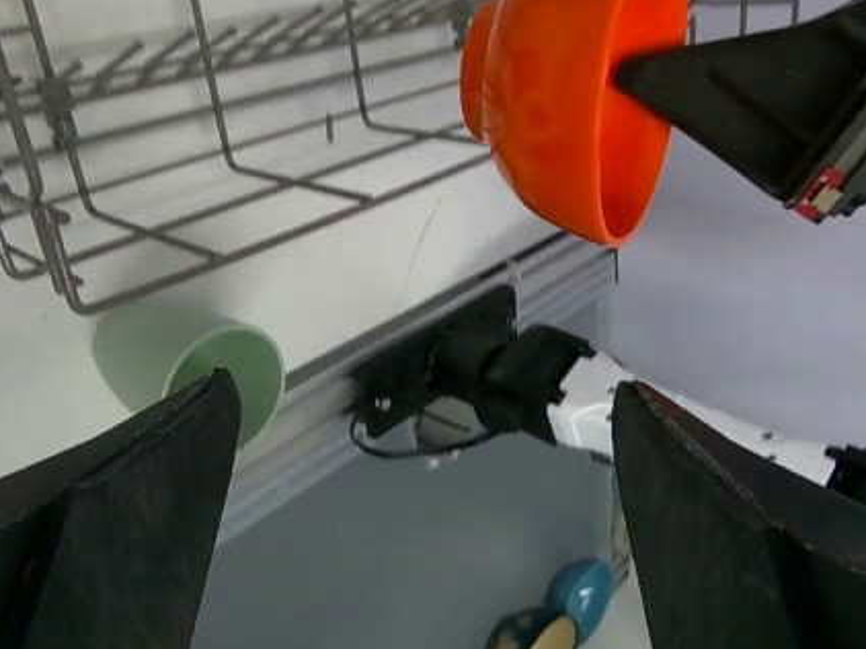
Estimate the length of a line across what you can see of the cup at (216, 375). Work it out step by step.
Actual size ≈ 11.8 cm
Edges: (96, 336), (283, 398)
Apparent size = √((283 - 96)² + (398 - 336)²) = 197 px
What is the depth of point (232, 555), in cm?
60.0
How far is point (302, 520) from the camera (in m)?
0.647
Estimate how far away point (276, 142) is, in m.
0.543
